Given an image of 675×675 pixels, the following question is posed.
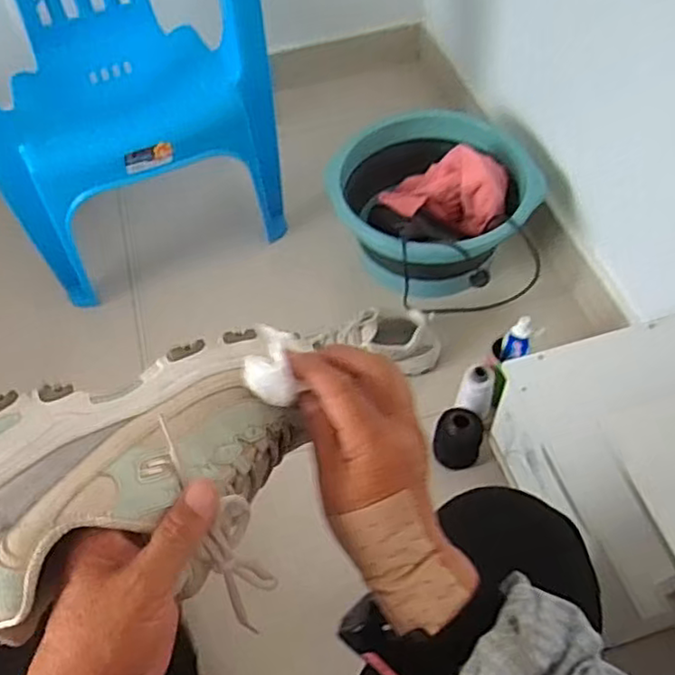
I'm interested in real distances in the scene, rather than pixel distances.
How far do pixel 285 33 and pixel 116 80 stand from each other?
60.3cm

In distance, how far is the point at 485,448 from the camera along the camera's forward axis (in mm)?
1015

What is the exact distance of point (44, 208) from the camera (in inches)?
42.79

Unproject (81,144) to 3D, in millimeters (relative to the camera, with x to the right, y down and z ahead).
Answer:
(-413, -311, 1068)

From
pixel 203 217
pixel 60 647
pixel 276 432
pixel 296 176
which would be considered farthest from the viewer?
pixel 296 176

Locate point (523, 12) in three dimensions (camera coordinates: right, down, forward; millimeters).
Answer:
(337, -588, 1233)

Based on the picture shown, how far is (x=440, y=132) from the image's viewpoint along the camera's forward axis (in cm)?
121.9

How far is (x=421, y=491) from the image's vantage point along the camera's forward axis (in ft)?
1.175

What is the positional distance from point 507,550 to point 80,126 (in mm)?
924

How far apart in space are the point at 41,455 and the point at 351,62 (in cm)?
156.3

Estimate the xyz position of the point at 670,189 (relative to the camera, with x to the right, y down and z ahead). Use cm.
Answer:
(48.4, -21.4, 97.9)

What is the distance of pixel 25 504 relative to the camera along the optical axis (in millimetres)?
302

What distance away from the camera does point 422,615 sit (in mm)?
342

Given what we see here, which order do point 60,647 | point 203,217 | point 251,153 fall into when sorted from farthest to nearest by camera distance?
1. point 203,217
2. point 251,153
3. point 60,647

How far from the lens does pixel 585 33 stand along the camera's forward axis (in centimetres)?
109.8

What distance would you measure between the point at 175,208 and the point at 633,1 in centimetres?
91.9

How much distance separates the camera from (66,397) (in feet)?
1.134

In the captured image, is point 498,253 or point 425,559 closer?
point 425,559

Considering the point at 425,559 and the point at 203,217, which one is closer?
the point at 425,559

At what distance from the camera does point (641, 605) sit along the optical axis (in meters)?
0.684

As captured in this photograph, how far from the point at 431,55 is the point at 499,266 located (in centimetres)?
73.5

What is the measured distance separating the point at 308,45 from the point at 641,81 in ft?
3.042
